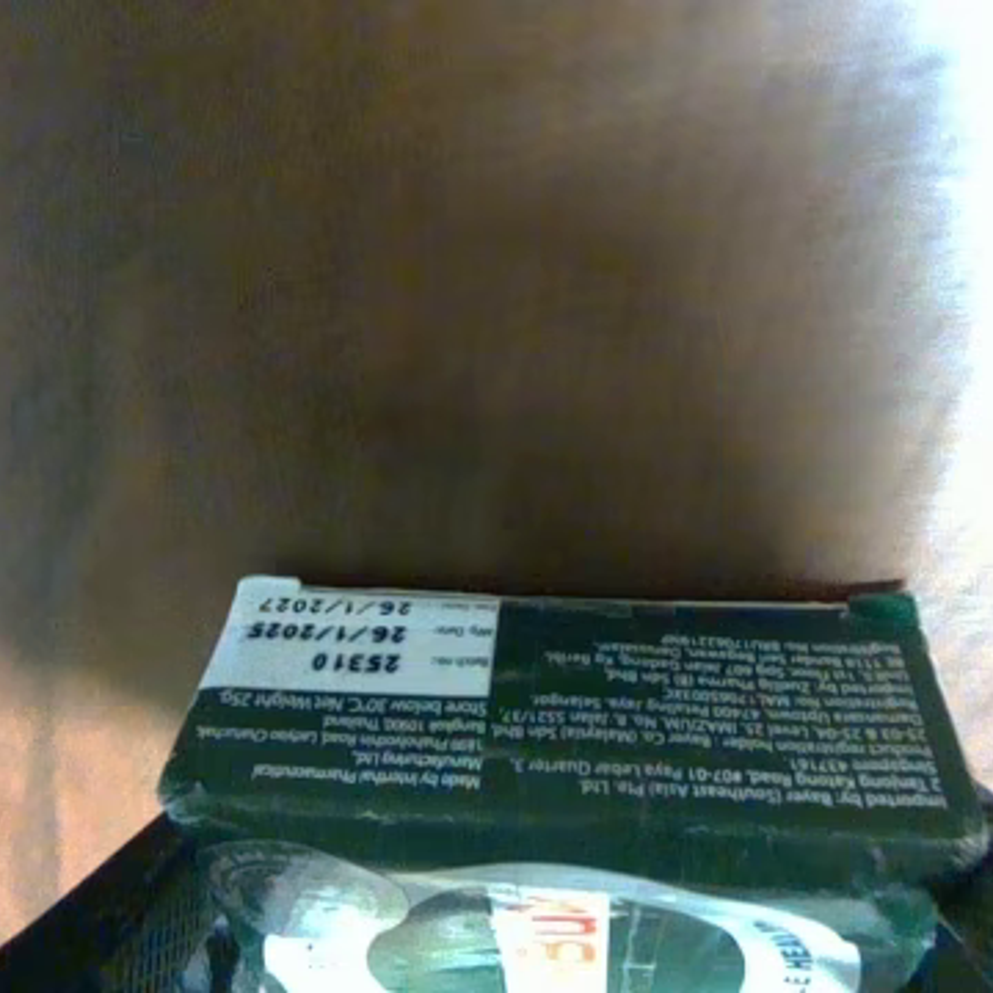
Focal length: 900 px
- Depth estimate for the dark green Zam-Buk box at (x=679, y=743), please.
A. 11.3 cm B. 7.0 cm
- B. 7.0 cm
